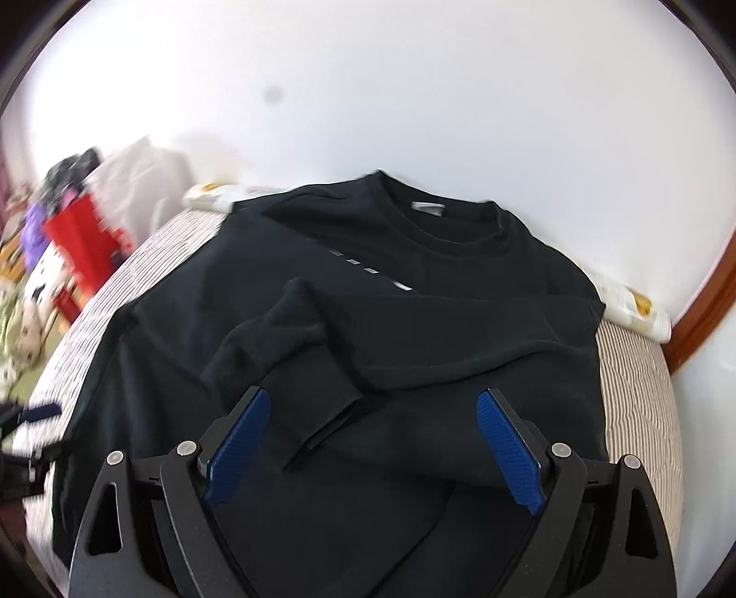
Between the surface at <395, 511> and the surface at <587, 416>, how far is it?
(1) 654 millimetres (2) 207 millimetres (3) 368 millimetres
(2)
Tell me the distance from the viewpoint to the surface at <313, 440>.
(1) 398 millimetres (2) 199 millimetres
(2)
Find the distance between the surface at <587, 416> and the camera.
(1) 210 millimetres (2) 96 millimetres
(1)
Now determine: the surface at <411, 485> or the surface at <259, 118>, which is farther from the camera?
(1) the surface at <411, 485> (2) the surface at <259, 118>
(2)
What's the depth to the surface at <478, 287>?
(1) 167 millimetres (2) 585 millimetres (3) 313 millimetres (4) 89 millimetres
(3)
please estimate depth for the surface at <432, 449>
(1) 203 millimetres (2) 444 millimetres
(1)
